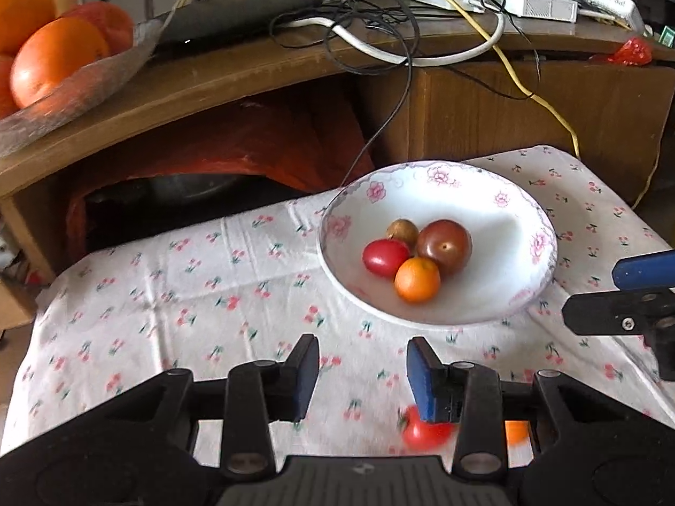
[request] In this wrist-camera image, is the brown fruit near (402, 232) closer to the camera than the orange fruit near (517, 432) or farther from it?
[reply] farther
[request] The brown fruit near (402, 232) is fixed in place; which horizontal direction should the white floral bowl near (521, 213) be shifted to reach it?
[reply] left
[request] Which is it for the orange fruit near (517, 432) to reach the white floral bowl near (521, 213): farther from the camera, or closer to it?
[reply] farther
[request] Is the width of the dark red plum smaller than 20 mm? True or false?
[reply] False.
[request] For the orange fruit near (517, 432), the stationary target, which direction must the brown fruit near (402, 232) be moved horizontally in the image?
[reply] right
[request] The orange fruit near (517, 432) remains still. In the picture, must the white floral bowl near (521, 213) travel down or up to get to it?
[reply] down
